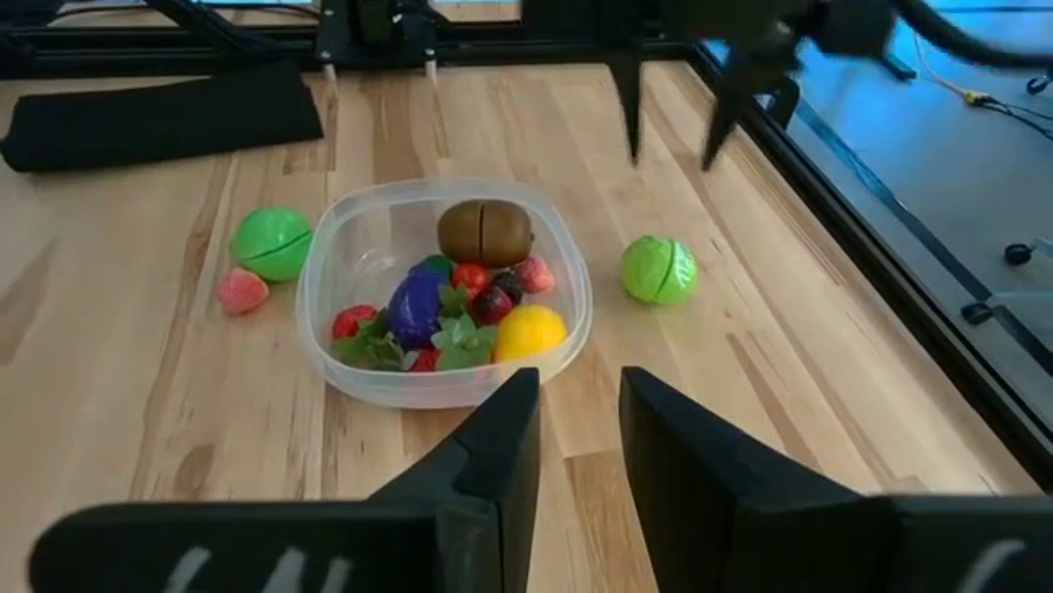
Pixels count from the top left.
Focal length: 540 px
Measured from the camera, the farther of the brown kiwi @ [486, 228] and the yellow lemon @ [527, 335] is the brown kiwi.
The true length of the brown kiwi @ [486, 228], not its pixel size, is 6.4cm.
Measured point to point, the pink strawberry @ [241, 292] and the brown kiwi @ [486, 228] are 16.2cm apart.
